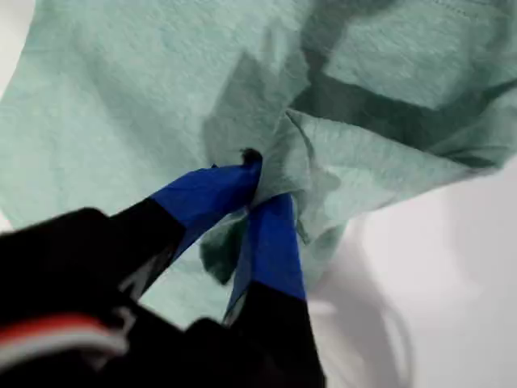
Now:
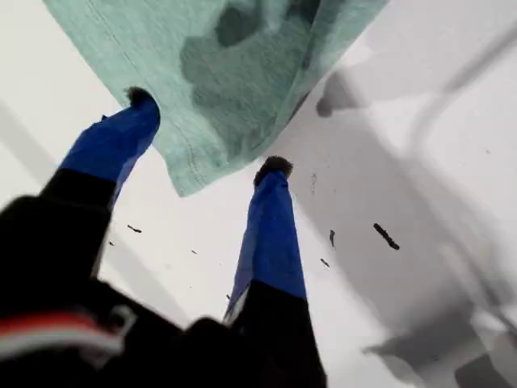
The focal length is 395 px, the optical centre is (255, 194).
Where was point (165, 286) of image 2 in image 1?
out of view
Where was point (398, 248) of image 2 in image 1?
out of view
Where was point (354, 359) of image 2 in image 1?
out of view
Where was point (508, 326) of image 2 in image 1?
out of view
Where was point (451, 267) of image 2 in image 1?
out of view
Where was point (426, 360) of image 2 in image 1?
out of view
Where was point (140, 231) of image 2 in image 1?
out of view
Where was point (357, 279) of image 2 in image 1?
out of view
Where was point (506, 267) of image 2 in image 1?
out of view
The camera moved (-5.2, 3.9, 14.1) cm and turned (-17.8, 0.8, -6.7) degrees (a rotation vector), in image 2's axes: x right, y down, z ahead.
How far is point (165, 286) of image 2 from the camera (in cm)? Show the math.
In image 1: out of view, so can't triangulate
Depth ≈ 27.3 cm
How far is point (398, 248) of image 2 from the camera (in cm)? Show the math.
In image 1: out of view, so can't triangulate
Depth ≈ 17.8 cm
